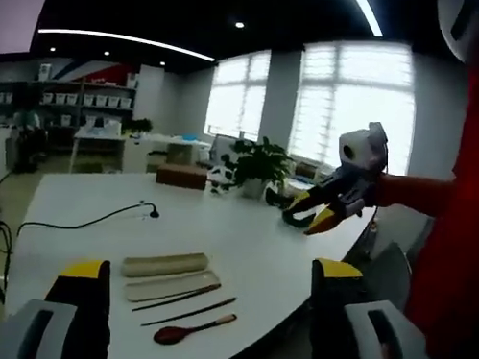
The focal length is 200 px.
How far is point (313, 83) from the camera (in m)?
2.592
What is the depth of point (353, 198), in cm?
25.0
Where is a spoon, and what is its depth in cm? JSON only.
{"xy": [170, 335], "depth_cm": 28.4}
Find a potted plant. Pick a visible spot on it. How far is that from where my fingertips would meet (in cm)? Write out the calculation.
Where the fingertips would meet: pixel (215, 248), depth: about 12.4 cm
Potted plant: pixel (261, 163), depth: about 119.1 cm
Forward = object depth - fingertip depth = 119.1 - 12.4 = 106.7 cm
Right of the fingertips: about 25.1 cm
Down from the fingertips: about -9.0 cm
Straight-line distance = sqrt(forward^2 + right^2 + down^2) = sqrt(106.7^2 + 25.1^2 + (-9.0)^2) = 110.0 cm
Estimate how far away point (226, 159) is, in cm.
123.1
